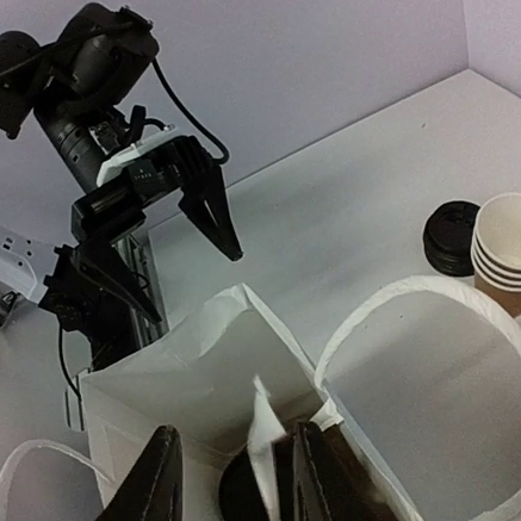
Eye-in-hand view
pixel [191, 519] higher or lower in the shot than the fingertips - Lower.
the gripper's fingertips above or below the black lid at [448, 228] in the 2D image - Below.
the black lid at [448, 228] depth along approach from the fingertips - 34.0 centimetres.
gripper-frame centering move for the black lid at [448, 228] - Right 25.2 centimetres, down 10.2 centimetres.
